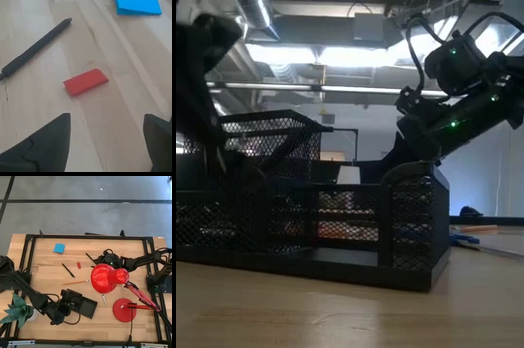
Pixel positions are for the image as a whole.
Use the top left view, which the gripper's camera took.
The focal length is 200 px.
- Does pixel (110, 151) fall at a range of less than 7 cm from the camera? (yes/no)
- No
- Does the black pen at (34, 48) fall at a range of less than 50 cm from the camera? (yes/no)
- Yes
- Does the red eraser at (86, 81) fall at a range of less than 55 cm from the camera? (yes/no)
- Yes
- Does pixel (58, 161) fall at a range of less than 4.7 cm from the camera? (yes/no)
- No
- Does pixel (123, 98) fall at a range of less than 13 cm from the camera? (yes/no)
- No
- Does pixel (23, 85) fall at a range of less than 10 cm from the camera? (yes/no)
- No
